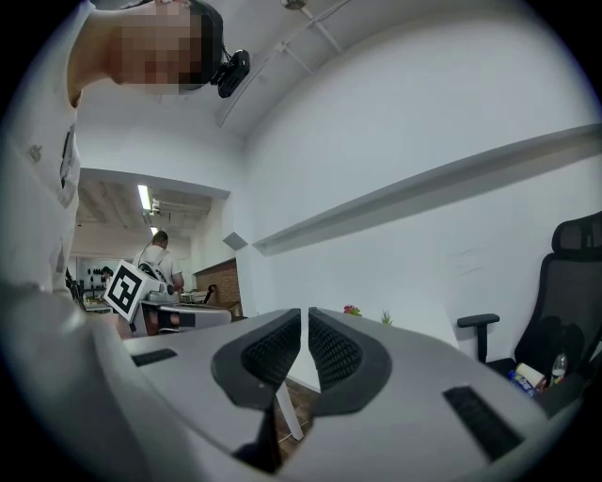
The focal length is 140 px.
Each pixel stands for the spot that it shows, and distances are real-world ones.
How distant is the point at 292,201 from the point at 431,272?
3.254ft

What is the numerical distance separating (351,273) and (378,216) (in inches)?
15.57

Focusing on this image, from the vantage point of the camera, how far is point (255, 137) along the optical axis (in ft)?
5.144

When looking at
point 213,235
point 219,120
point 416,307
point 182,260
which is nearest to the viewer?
point 416,307

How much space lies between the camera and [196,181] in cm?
121.8

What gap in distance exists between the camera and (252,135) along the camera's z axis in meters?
1.640

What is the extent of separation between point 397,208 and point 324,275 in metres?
0.650

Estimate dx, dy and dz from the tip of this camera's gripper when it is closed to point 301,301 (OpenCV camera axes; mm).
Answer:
(-20, 474, 1067)

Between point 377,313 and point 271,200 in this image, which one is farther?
point 271,200

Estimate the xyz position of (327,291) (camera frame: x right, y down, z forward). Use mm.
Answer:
(170, 371, 1003)

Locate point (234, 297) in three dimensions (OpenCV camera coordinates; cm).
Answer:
(-119.3, 98.0, 219.9)

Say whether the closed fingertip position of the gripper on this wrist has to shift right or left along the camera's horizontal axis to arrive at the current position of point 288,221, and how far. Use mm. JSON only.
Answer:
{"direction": "left", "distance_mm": 116}

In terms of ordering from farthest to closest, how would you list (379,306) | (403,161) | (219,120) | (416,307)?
(219,120), (379,306), (416,307), (403,161)

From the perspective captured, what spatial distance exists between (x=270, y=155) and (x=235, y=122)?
1001mm

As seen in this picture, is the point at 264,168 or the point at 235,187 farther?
the point at 235,187

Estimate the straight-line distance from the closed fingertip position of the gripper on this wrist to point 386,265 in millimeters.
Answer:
797

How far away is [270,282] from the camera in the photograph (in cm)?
146.7

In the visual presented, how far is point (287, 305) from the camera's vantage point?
4.230 ft

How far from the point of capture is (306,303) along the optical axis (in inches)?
44.84

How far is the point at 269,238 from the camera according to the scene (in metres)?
1.309

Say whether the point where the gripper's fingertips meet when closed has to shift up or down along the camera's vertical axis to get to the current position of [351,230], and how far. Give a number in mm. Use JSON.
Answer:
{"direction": "up", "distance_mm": 120}

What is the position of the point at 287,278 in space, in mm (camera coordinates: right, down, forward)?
(-159, 347, 1285)

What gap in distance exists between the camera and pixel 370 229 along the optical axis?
31.73 inches

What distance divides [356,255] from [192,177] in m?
1.703

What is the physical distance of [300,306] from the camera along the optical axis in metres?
1.182

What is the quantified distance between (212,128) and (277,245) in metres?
1.834

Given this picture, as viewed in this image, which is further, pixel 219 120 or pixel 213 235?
pixel 213 235
